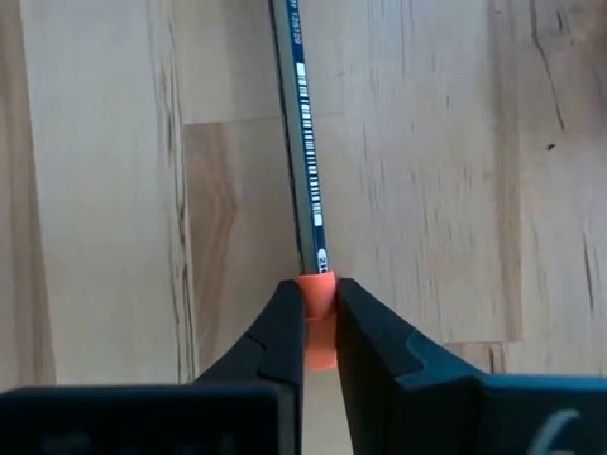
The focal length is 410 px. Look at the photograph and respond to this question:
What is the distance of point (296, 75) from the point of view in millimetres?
95

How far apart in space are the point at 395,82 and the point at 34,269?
0.106 metres

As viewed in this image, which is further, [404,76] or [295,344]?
[404,76]

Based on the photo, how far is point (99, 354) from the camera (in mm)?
109

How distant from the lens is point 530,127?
10.0 cm

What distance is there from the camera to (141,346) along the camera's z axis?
10.9 cm

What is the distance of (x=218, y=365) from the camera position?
2.45 inches

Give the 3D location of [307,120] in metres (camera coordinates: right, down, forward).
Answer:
(0.001, -0.025, 0.096)

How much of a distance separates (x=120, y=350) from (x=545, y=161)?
119mm

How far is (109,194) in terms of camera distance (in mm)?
105

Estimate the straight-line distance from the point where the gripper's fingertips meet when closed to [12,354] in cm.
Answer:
8.8

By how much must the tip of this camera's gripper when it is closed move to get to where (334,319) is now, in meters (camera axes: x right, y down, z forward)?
(0.003, 0.002, -0.015)

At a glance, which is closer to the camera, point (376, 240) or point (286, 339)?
point (286, 339)

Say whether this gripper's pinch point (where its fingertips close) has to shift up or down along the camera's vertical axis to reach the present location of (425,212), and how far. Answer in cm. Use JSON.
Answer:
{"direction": "up", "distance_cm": 2.3}

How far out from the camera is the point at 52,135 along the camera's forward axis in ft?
0.339

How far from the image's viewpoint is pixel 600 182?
0.101 metres

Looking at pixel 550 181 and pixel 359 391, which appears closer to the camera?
pixel 359 391

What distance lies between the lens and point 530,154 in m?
0.101

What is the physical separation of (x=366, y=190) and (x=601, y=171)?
0.055 m

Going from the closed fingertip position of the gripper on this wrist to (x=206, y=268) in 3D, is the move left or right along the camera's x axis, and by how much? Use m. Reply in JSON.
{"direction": "left", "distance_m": 0.030}

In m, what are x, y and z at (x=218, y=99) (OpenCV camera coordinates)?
(-0.021, -0.032, 0.102)

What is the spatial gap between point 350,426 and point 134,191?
0.076m

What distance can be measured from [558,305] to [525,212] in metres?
0.025

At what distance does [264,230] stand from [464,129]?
5.4 centimetres

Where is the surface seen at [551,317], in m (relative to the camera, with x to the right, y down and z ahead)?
(0.062, 0.023, 0.105)
